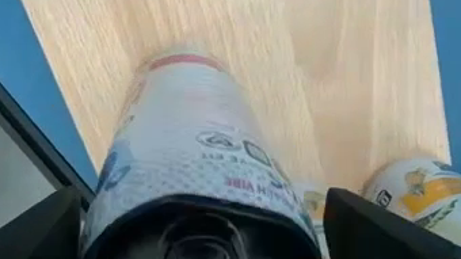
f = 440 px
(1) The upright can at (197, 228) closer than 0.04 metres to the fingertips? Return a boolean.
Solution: true
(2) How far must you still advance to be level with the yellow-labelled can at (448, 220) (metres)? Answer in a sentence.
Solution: In the gripper's forward direction, the gap from the tips to the yellow-labelled can at (448, 220) measures 0.076 metres.
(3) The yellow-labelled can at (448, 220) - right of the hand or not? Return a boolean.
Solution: true
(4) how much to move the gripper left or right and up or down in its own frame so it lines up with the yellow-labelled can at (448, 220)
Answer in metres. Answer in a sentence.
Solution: Aligning the claw with the yellow-labelled can at (448, 220) in the end effector's frame takes 0.117 metres to the right and 0.052 metres down.
